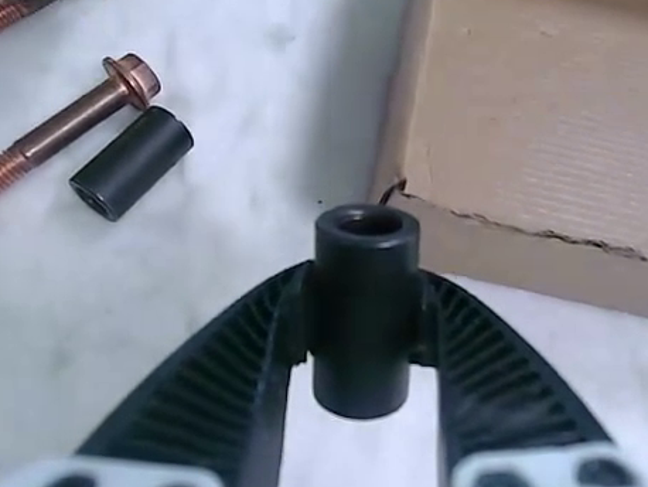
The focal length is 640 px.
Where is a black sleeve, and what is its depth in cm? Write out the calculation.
Location: (365, 329)
Edges: (363, 204), (363, 419)
Span in the image = 419 - 204 = 215 px
Physical span: about 4.3 cm
Depth = focal length * physical span / span in the image = 640 * 4.3 / 215 = 12.8 cm
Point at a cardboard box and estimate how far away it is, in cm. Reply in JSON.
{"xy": [603, 272], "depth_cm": 18.7}
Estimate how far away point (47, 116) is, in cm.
21.1
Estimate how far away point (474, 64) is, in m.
0.252
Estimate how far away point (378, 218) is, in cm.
13.1
